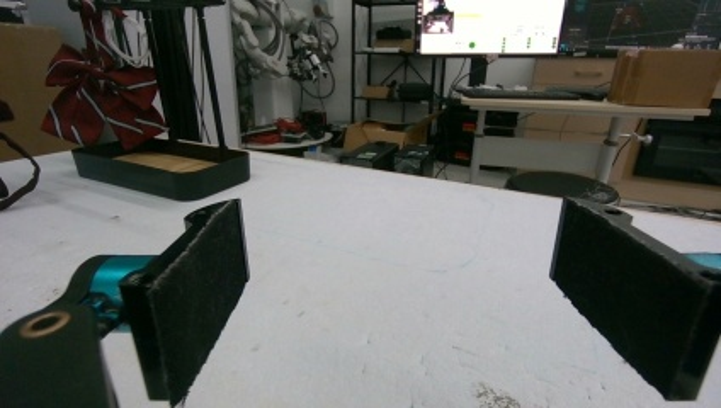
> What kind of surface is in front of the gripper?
A white tabletop
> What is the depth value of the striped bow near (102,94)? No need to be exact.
around 0.5 m
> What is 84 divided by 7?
12
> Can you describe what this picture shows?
Two black gripper jaws reach over a white table with a dark tray and a red striped bow at the left, in a cluttered workshop or lab with shelves, a desk and a lit screen behind.
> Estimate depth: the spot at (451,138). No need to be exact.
around 2.8 m
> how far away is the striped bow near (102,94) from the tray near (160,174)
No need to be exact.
around 0.2 m
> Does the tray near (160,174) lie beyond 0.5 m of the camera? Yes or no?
no
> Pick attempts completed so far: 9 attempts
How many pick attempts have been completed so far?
9 attempts have been completed so far.
